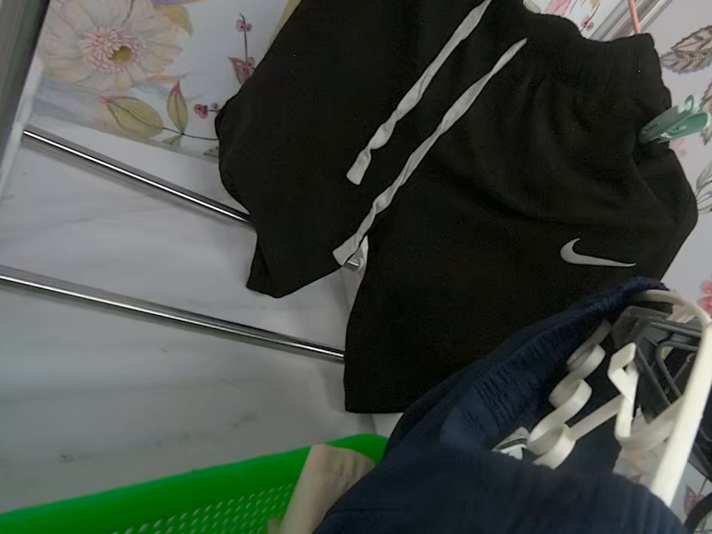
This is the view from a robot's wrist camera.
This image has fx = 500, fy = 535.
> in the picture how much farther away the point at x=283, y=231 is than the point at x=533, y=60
Looks like 145 mm.
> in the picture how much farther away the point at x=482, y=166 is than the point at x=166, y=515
Looks like 136 mm.
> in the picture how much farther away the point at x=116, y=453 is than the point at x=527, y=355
Looks like 156 mm.
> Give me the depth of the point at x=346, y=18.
Roughly 496 mm.
